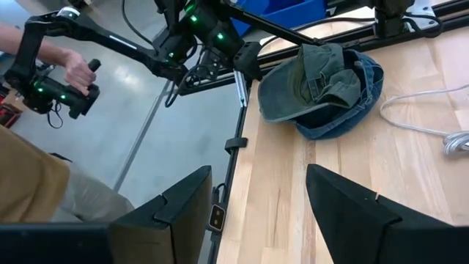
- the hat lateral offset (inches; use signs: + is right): +6.2
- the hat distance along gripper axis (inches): 16.4
